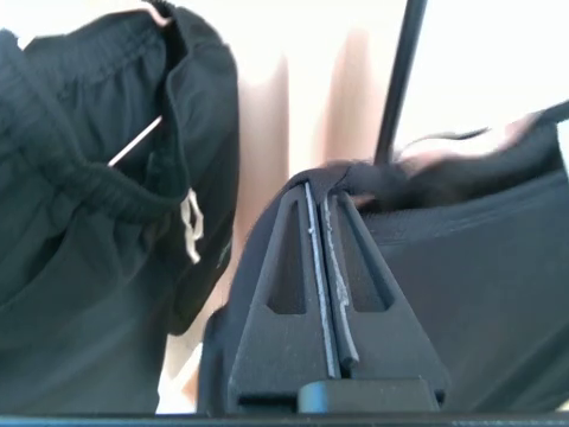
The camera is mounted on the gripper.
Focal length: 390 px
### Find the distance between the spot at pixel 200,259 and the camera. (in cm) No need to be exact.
54 cm.

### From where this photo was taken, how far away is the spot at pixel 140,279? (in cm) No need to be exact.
42 cm.

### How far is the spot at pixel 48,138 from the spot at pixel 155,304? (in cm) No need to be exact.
26 cm.

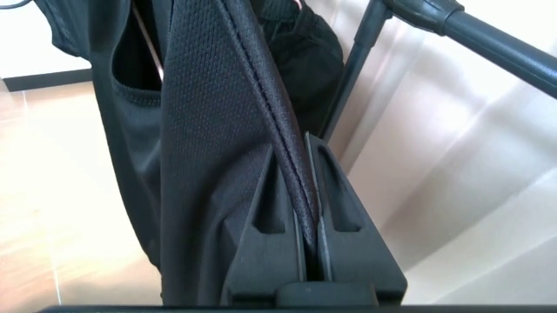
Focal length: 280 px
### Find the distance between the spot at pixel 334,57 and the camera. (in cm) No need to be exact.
51 cm.

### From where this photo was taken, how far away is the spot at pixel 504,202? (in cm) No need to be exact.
43 cm.

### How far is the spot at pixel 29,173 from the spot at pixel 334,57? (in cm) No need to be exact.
141 cm.

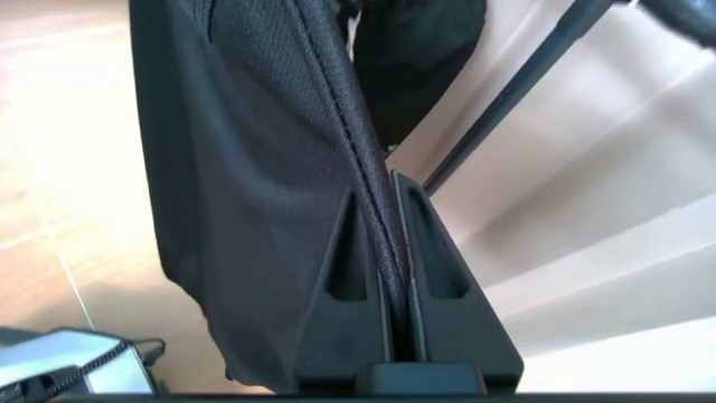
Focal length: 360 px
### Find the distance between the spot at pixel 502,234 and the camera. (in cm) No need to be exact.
74 cm.

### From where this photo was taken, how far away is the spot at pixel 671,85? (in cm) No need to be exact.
42 cm.

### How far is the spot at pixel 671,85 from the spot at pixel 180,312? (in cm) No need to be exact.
119 cm.

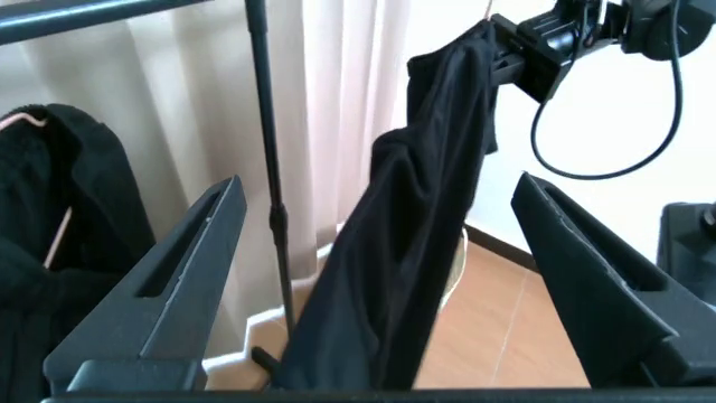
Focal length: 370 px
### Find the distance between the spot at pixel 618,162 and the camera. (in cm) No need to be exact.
115 cm.

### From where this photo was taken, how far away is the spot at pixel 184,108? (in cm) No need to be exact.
64 cm.

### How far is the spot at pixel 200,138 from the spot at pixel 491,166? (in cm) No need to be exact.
110 cm.

